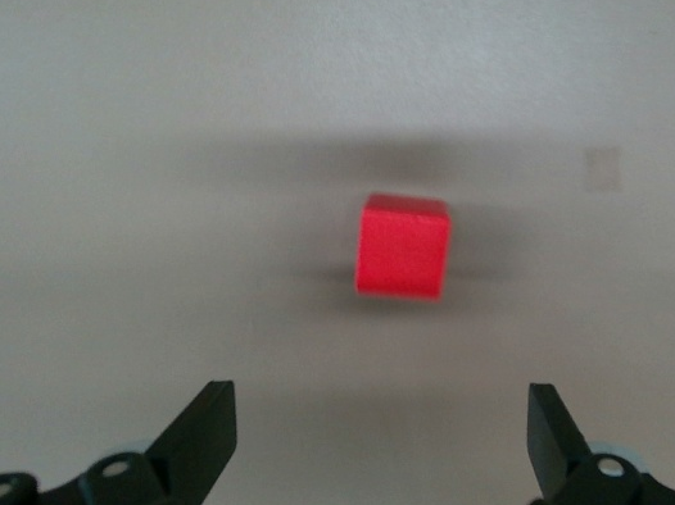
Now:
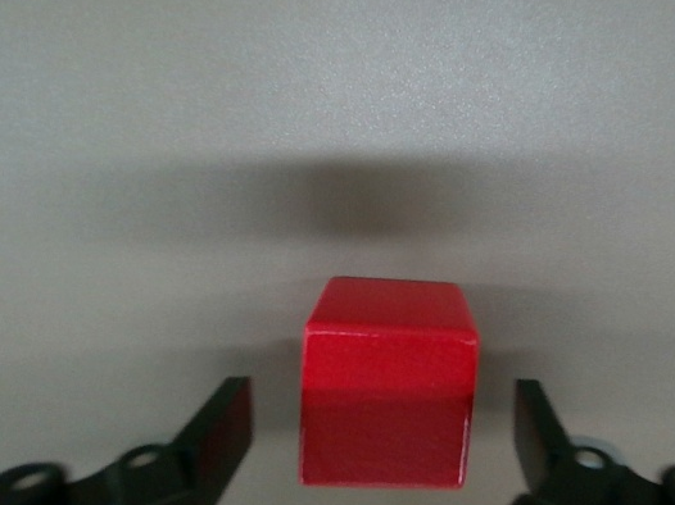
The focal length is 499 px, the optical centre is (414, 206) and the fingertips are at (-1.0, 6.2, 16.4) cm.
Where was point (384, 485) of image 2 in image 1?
[398, 294]
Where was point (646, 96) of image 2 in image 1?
[559, 95]
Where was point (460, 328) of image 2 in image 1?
[441, 216]
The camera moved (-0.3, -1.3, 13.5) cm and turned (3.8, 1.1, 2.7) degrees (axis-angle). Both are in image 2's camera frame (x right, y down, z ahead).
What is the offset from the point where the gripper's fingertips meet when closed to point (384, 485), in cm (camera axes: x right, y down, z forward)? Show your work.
Same point in image 1: (398, 294)
Lens distortion: small
Without the rotation = (398, 294) rotated by (-3.8, -1.1, -2.7) degrees = (393, 330)
Disparity in y = 330 - 485 = -155 px
Pixels from centre = 330 - 206 = 124 px
Depth = (focal length × move down - pixels from centre × move ahead) / disparity = (499 × (-1.3) - 124 × 13.5) / (-155) = (-648.7 - 1674) / (-155) = -2322.7 / (-155) = 15.0 cm
Right of the camera = (x - centre x) × depth / focal length = (384 - 414) × 15.0 / 499 = -0.9 cm
Down from the camera = (y - centre y) × depth / focal length = (485 - 206) × 15.0 / 499 = 8.4 cm
From the fingertips = (right, down, depth) - fingertips = (-0.9, 8.4, 15.0) - (-1.0, 6.2, 16.4) = (0.1, 2.2, -1.4) cm
If I closed now, would that point be between the fingertips? no
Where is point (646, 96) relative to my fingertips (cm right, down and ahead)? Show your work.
Same point in image 1: (559, 95)
Lens distortion: small
Without the rotation = (559, 95) rotated by (-3.8, -1.1, -2.7) degrees = (542, 123)
Disparity in x = 542 - 646 = -104 px
Pixels from centre = 542 - 414 = 128 px
Depth = (focal length × move right - pixels from centre × move ahead) / disparity = (499 × (-0.3) - 128 × 13.5) / (-104) = (-149.7 - 1728) / (-104) = -1877.7 / (-104) = 18.1 cm
Right of the camera = (x - centre x) × depth / focal length = (646 - 414) × 18.1 / 499 = 8.4 cm
Down from the camera = (y - centre y) × depth / focal length = (96 - 206) × 18.1 / 499 = -4.0 cm
From the fingertips = (right, down, depth) - fingertips = (8.4, -4.0, 18.1) - (-1.0, 6.2, 16.4) = (9.4, -10.2, 1.7) cm
If I closed now, would that point be between the fingertips? no
